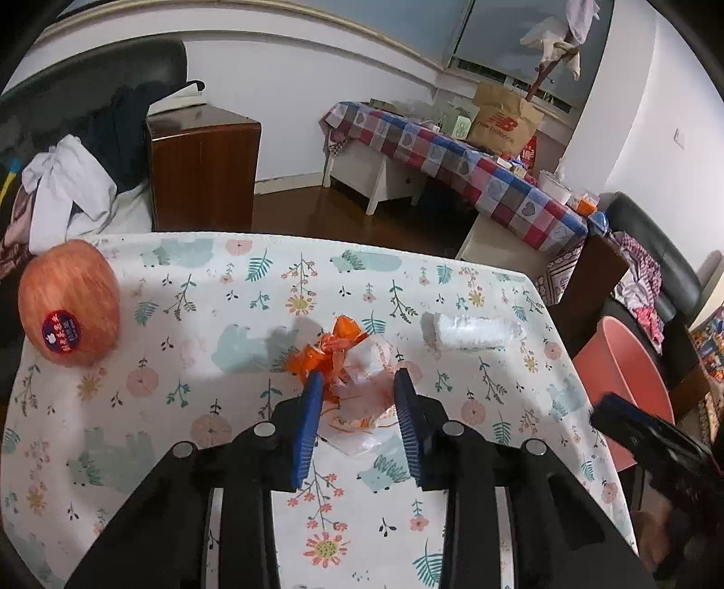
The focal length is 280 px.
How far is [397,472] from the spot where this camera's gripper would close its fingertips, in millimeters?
64

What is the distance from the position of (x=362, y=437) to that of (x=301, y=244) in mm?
164

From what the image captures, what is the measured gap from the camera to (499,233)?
992 millimetres

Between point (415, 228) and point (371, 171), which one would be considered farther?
point (415, 228)

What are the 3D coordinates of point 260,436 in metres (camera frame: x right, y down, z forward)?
(-0.029, 0.038, 0.073)

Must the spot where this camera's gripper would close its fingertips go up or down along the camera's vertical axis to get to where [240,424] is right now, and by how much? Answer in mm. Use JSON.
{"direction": "down", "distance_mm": 29}

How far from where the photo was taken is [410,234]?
136.9 cm

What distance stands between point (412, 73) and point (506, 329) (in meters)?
1.786

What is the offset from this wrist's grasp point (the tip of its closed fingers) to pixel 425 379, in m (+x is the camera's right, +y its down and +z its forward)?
(0.046, 0.016, 0.060)

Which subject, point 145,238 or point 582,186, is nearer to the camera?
point 145,238

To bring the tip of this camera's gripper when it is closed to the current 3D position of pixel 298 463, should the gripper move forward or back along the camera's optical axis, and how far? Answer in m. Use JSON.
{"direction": "back", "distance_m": 0.062}

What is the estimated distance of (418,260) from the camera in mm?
262

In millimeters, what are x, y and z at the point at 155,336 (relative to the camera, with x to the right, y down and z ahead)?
(-137, 19, 150)

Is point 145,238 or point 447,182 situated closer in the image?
point 145,238

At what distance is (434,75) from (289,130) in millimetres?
1127

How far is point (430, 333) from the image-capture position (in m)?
0.222

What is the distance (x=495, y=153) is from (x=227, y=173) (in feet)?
3.961

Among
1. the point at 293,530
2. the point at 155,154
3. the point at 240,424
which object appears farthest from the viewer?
the point at 155,154

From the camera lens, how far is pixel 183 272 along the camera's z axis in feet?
0.618

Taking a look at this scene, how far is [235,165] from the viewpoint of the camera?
0.369m

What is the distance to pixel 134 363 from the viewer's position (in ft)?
0.435

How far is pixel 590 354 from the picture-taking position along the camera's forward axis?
0.256 meters

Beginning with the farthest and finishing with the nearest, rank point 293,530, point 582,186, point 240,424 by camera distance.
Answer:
point 582,186 > point 240,424 > point 293,530

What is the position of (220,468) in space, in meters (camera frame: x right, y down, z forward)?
(-0.040, 0.046, 0.063)

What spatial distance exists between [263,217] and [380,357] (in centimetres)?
120.2

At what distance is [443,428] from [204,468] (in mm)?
72

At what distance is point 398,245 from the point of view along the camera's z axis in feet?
4.153
